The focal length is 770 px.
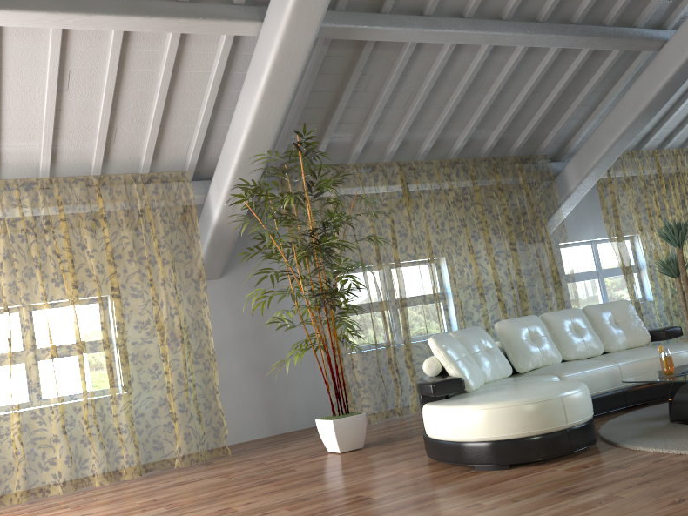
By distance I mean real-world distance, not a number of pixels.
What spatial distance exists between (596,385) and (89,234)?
31.6 ft

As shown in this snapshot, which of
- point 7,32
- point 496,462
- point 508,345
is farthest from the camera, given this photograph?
point 508,345

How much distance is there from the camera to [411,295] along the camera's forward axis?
496 inches

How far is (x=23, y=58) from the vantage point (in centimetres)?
549

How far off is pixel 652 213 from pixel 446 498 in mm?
13396

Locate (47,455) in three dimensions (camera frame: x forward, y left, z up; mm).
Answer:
(12396, 4784, -3188)

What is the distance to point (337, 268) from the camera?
5.79m

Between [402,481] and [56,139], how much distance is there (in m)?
3.94

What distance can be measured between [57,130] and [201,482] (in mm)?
3011

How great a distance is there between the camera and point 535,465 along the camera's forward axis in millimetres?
4339

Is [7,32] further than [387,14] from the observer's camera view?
No

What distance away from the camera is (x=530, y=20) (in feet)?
23.5

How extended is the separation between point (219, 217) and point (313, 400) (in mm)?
2317

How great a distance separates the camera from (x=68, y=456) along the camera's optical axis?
12.2m

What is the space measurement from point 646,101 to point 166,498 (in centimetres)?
609

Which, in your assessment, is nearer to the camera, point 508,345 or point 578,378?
point 578,378

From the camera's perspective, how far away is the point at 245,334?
787 centimetres

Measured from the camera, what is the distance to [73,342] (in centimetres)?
1269

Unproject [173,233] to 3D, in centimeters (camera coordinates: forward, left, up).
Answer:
(1278, 283, 41)

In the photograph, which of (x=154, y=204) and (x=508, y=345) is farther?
(x=154, y=204)

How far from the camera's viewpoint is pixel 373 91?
23.6ft

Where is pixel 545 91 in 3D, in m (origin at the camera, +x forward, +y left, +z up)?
(8.19, -2.13, 1.76)

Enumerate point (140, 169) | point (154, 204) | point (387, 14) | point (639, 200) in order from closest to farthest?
point (387, 14) < point (140, 169) < point (154, 204) < point (639, 200)
